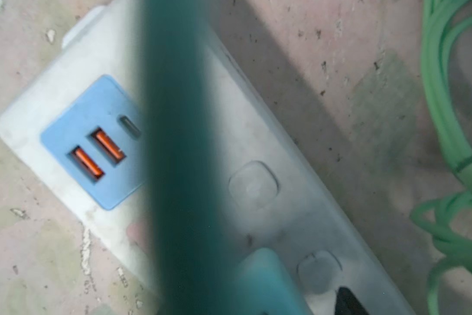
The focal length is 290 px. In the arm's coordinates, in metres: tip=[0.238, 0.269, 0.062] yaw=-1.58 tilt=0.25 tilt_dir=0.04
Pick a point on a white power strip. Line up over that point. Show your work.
White power strip: pixel (285, 212)
Going straight down, the gripper lands at: (254, 224)
Gap right in the image ≈ 0.012 m
Gap up in the image ≈ 0.022 m
Image right, in the arm's axes = (cos(yaw), sin(yaw)) = (cos(-1.58), sin(-1.58)) = (-0.009, -1.000)
Image up, in the arm's axes = (-sin(yaw), cos(yaw)) = (1.000, -0.009)
Move = gap right * image right + gap up * image up = 0.012 * (-0.009, -1.000) + 0.022 * (1.000, -0.009) = (0.022, -0.012) m
Target = tip + move = (0.238, 0.269) + (0.022, -0.012) = (0.260, 0.257) m
Distance to move = sqrt(0.022^2 + (-0.012)^2) = 0.025 m
Lined up to begin with (within 0.02 m)? 0.025 >= 0.02, so no
